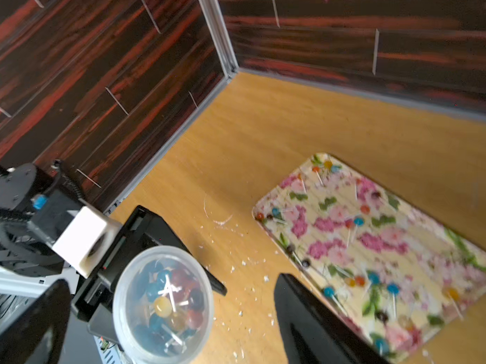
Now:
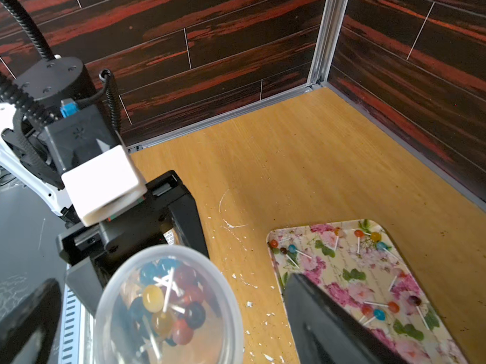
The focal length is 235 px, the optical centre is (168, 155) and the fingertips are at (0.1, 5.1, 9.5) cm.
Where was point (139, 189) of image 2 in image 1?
[111, 228]
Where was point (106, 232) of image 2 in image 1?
[106, 277]
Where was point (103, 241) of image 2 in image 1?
[107, 287]
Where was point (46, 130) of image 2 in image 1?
[29, 224]
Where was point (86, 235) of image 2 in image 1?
[93, 290]
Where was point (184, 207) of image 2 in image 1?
[157, 226]
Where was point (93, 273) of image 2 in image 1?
[104, 314]
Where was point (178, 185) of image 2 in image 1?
[146, 213]
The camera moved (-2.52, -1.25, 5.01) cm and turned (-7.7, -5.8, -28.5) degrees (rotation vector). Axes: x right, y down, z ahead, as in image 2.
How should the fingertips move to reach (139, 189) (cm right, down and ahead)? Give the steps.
Match in image 1: (111, 228)
Lens distortion: small, but non-square pixels can throw off triangulation
Depth ≈ 11.4 cm
Right of the camera = (x − centre x) × depth ÷ focal length = (139 − 168) × 11.4 ÷ 235 = -1.4 cm
Down from the camera = (y − centre y) × depth ÷ focal length = (189 − 155) × 11.4 ÷ 235 = 1.6 cm
From the fingertips = (right, down, depth) − fingertips = (-1.4, 1.6, 11.4) − (0.1, 5.1, 9.5) = (-1.5, -3.5, 1.9) cm
Between the fingers? no
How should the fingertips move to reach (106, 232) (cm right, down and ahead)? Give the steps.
Match in image 1: (106, 277)
Lens distortion: small, but non-square pixels can throw off triangulation
Depth ≈ 16.3 cm
Right of the camera ≈ -4.3 cm
Down from the camera ≈ 5.0 cm
From the fingertips = (right, down, depth) − fingertips = (-4.3, 5.0, 16.3) − (0.1, 5.1, 9.5) = (-4.4, -0.1, 6.8) cm
Between the fingers? no
